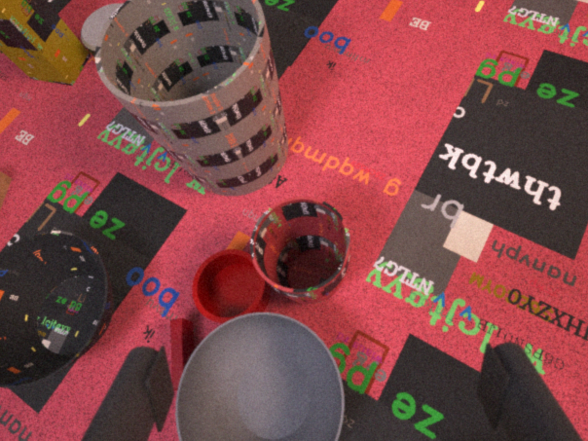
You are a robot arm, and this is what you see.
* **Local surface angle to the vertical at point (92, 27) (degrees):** 90°
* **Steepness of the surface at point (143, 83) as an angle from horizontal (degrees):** 88°
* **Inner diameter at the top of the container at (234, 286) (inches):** 2.3 in
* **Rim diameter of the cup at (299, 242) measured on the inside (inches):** 2.8 in
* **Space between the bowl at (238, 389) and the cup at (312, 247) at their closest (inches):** 0.6 in
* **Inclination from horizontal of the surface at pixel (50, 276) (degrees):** 62°
